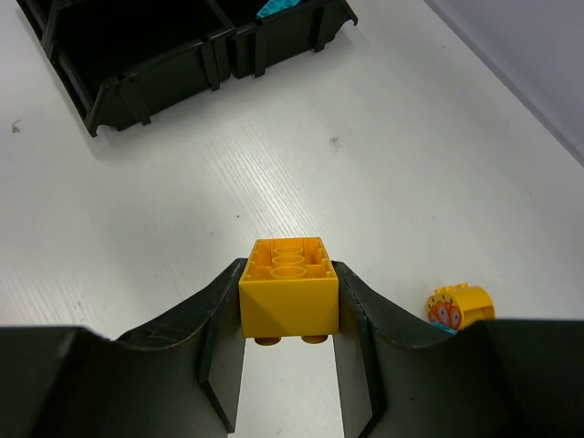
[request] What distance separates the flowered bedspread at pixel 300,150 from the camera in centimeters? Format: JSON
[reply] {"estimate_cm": null}
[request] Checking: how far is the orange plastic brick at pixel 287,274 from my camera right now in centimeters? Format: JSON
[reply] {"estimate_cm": 12.4}
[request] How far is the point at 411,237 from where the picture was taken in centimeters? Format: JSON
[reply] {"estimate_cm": 39.2}
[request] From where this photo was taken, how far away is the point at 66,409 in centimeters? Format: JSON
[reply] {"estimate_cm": 3.6}
